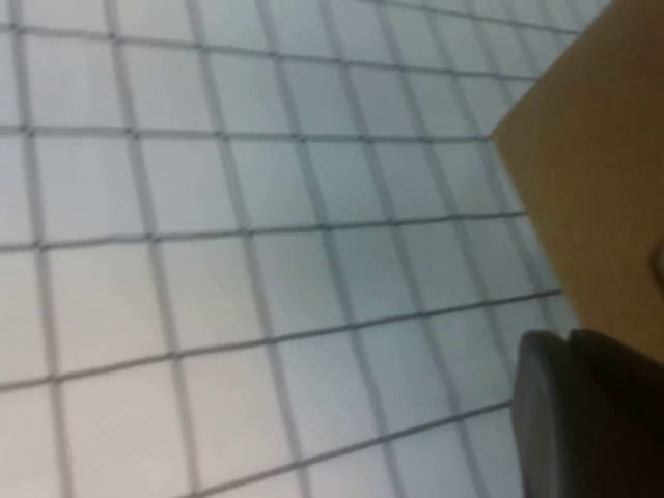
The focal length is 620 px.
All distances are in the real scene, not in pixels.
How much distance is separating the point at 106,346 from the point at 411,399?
0.440ft

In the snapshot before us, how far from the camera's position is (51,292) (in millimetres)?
233

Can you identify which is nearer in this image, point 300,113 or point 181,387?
point 181,387

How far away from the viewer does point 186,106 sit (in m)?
0.30

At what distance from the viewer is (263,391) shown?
25.4cm

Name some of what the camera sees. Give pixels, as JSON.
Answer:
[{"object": "box", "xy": [591, 187]}]

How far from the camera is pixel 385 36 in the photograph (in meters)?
0.40

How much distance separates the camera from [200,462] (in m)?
0.23

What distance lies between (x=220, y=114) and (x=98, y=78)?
5.7 centimetres

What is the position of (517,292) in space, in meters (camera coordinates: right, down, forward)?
(0.107, 0.020, 0.348)

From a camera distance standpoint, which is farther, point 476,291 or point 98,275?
point 476,291

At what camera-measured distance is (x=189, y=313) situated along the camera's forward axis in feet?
0.83

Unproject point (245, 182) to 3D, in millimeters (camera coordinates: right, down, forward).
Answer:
(-37, -35, 297)

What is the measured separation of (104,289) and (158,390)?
0.04 meters

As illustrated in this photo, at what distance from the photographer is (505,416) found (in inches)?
11.98

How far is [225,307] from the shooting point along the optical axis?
0.26m

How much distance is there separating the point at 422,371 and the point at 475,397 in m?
0.03

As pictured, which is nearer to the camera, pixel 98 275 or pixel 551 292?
pixel 98 275
